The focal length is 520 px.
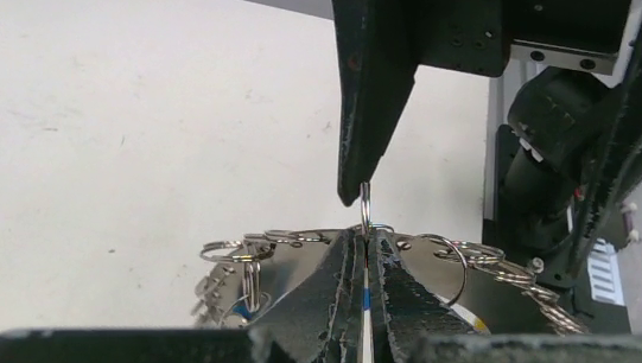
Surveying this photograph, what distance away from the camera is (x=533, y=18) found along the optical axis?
0.629ft

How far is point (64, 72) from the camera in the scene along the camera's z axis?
553mm

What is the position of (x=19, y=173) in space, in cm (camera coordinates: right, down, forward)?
(-25.4, -0.7, 46.2)

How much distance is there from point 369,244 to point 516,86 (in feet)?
1.81

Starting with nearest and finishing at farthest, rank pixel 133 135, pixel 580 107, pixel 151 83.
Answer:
pixel 580 107, pixel 133 135, pixel 151 83

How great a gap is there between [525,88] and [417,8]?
0.761 feet

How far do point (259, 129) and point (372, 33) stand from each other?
0.35m

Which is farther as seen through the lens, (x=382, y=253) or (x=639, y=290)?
(x=639, y=290)

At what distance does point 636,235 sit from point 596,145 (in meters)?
0.16

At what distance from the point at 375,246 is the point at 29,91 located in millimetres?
515

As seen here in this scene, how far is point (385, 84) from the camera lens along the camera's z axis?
201 millimetres

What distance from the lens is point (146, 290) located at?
398 mm

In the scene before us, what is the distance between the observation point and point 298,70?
589 mm

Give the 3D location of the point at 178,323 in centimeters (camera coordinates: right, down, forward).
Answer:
(-10.1, 10.2, 38.2)

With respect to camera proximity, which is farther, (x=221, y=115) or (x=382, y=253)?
(x=221, y=115)

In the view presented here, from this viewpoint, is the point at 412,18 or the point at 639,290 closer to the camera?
the point at 412,18

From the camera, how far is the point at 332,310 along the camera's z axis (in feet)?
0.28

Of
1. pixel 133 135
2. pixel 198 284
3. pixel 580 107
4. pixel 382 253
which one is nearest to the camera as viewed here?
pixel 382 253

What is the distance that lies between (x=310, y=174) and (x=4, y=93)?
1.015 feet

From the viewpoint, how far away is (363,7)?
6.90 inches

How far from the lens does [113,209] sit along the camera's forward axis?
1.459 ft

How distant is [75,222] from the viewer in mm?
434

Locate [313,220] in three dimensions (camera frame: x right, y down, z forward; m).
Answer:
(-0.005, 0.033, 0.452)
